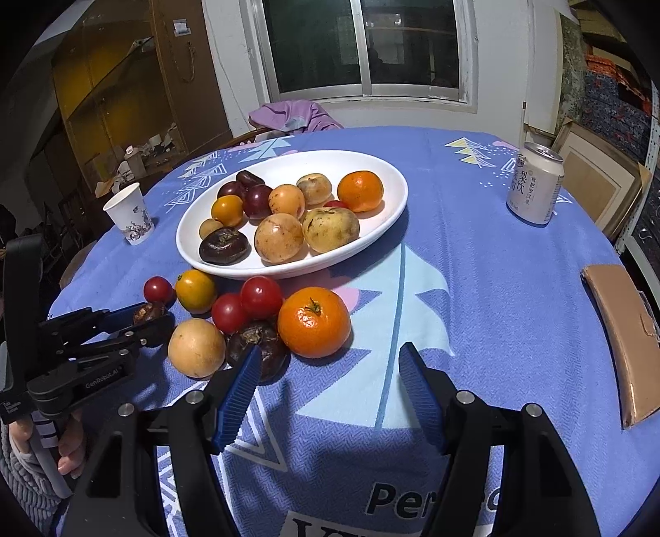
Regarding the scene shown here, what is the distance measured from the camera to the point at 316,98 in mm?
1179

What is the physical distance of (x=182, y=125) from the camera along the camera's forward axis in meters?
0.880

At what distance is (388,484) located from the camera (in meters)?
0.099

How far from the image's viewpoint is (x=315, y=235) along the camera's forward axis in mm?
189

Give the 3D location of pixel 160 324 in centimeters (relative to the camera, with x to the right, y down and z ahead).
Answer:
(-14.1, 3.5, 17.3)

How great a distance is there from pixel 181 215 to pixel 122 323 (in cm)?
23.4

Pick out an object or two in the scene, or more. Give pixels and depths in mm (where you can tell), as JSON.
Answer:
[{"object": "mandarin", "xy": [314, 320], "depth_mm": 142}, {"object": "brown wallet", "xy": [623, 338]}]

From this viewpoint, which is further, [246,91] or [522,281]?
[246,91]

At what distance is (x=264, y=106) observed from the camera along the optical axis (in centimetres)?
94.9

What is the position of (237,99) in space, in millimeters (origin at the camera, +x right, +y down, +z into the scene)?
(-536, -1034, 1097)

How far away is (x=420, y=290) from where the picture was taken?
189 millimetres

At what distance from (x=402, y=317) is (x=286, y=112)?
1.101m

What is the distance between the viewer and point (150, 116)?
1067 millimetres

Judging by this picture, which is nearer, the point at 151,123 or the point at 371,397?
the point at 371,397

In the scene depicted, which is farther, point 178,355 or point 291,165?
point 291,165

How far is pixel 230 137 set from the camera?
48.75 inches

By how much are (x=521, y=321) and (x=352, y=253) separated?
145 millimetres

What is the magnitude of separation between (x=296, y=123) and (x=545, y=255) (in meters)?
1.042
